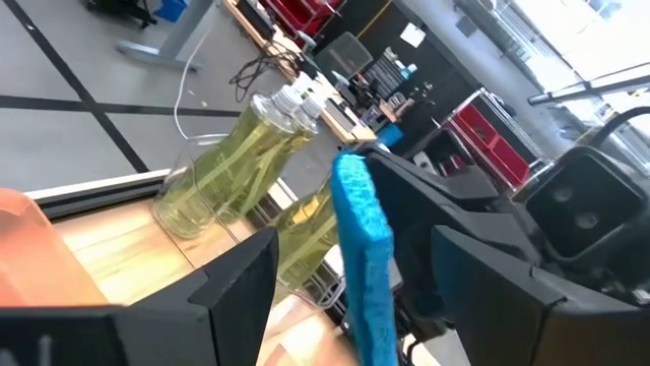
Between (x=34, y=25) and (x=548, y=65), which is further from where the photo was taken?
(x=548, y=65)

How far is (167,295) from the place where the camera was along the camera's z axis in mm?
62

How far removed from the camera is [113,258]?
332 mm

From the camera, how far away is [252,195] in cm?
47.5

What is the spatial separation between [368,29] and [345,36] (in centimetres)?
123.5

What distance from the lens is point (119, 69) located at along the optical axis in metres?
2.021

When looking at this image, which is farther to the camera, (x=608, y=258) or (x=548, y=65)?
(x=548, y=65)

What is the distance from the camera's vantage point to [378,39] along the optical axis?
174.83 inches

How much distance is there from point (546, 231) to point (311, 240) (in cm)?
24.6

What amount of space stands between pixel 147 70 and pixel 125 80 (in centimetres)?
31.0

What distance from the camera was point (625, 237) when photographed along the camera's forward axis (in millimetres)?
143

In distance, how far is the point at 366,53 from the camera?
3363mm

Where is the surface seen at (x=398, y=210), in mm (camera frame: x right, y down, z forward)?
(31, 11, 142)

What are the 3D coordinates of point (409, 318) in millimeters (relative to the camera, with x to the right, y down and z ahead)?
(124, 200, 495)

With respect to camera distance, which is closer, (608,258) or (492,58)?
(608,258)

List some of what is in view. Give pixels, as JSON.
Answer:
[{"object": "sponge", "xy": [364, 254]}]

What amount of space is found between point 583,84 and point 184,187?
4.614 meters

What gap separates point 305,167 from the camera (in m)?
3.052
